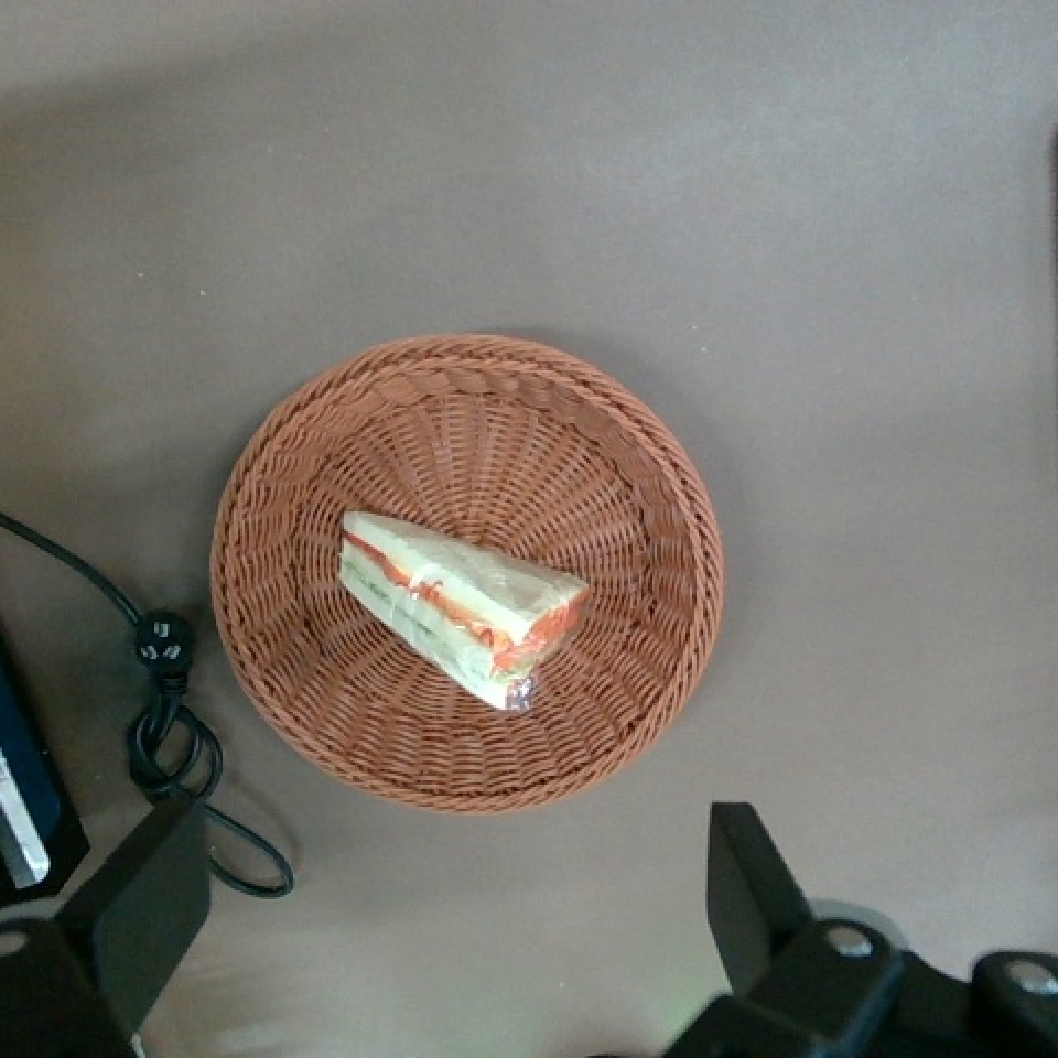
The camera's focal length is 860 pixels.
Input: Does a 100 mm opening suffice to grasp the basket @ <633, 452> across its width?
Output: Nope
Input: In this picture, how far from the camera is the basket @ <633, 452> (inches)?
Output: Approximately 19.1 in
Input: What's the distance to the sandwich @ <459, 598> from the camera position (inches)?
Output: Approximately 17.6 in
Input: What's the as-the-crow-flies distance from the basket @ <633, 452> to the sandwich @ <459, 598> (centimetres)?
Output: Approximately 13.0 cm
